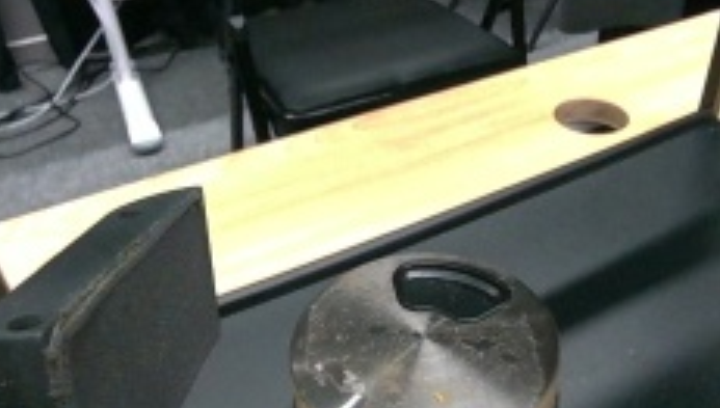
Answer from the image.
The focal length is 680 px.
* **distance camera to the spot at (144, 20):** 2.298 metres
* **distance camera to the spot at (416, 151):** 0.407 metres
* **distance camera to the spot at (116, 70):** 2.047 metres
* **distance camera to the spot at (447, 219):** 0.319 metres
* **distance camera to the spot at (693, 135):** 0.380 metres
